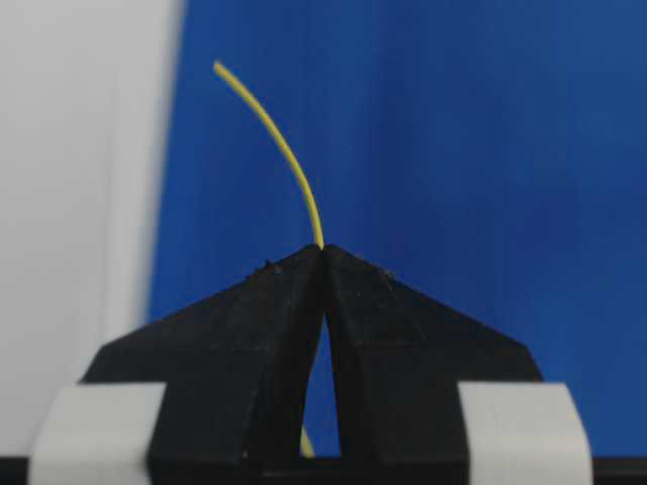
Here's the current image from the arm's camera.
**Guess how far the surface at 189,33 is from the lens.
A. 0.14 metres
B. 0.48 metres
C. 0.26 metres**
C. 0.26 metres

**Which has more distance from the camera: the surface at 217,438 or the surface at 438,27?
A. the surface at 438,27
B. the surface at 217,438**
A. the surface at 438,27

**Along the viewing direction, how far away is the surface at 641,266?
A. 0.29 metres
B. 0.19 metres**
A. 0.29 metres

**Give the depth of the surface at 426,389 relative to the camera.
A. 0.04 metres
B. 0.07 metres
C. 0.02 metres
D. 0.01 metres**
B. 0.07 metres

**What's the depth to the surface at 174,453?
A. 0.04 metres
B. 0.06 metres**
B. 0.06 metres

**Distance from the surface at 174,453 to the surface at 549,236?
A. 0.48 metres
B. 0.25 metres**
B. 0.25 metres

